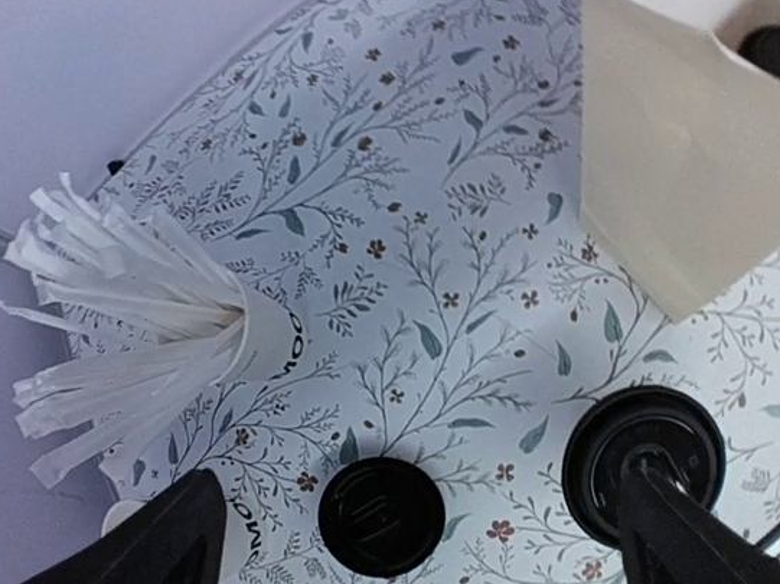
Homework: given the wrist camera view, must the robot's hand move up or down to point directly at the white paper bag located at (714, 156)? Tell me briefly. I'd say up.
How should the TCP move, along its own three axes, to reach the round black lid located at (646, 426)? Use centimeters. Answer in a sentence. The gripper should go 11.0 centimeters to the right, 8.1 centimeters down and 9.5 centimeters forward.
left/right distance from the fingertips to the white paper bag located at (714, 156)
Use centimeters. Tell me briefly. 10.6 centimeters to the right or so.
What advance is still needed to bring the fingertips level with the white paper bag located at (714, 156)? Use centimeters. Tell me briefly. 9.2 centimeters forward.
